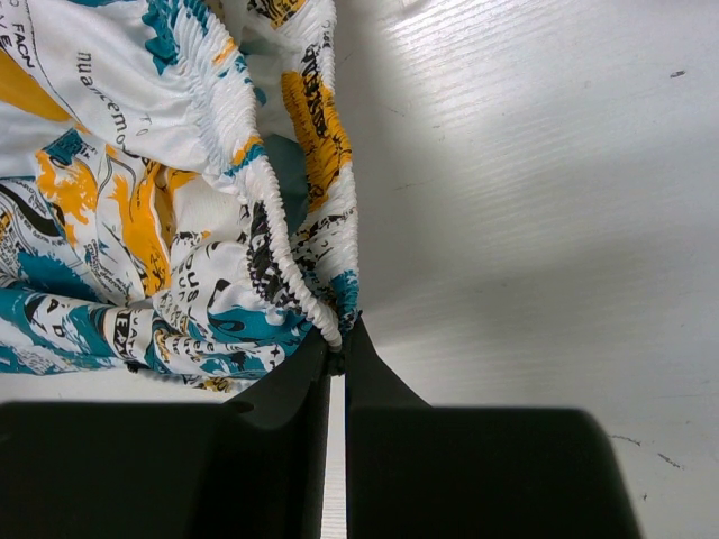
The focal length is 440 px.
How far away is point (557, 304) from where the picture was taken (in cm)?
19.5

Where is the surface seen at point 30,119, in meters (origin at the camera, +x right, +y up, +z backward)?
(-0.169, 0.081, -0.224)

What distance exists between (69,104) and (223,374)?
119 millimetres

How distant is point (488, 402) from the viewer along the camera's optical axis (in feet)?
0.744

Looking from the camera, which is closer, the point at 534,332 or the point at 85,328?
the point at 534,332

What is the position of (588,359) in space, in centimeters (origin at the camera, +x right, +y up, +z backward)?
(10.5, -3.8, -20.0)

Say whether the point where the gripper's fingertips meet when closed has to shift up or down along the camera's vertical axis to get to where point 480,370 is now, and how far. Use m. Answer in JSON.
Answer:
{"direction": "down", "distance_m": 0.031}

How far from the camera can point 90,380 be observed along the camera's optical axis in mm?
344

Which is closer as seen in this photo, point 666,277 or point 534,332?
point 666,277

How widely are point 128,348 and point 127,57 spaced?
0.463ft

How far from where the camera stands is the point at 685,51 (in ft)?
0.484

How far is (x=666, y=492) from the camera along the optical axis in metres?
0.212

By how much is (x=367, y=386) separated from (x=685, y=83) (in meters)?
0.156

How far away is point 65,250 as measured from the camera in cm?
26.8

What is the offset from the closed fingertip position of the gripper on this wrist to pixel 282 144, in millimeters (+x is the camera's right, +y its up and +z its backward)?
(-23, 66, -16)

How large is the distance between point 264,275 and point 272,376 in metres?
0.043

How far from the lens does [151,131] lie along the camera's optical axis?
0.155 metres

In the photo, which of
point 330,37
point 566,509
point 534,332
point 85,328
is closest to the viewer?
point 566,509

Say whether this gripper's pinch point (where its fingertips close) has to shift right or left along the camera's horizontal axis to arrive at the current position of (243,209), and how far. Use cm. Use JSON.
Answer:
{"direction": "left", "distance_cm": 3.5}

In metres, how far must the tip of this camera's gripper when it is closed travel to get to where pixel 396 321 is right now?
0.082

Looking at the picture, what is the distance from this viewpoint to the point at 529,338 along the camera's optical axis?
206 mm

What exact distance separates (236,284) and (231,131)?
0.158 feet

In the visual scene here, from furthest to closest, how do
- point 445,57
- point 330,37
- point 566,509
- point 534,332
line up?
point 534,332, point 445,57, point 330,37, point 566,509

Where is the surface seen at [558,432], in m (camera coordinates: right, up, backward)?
(0.015, -0.012, -0.033)

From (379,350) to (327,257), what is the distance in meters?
0.109

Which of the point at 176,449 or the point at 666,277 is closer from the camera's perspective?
the point at 176,449

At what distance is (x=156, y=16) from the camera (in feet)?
0.460
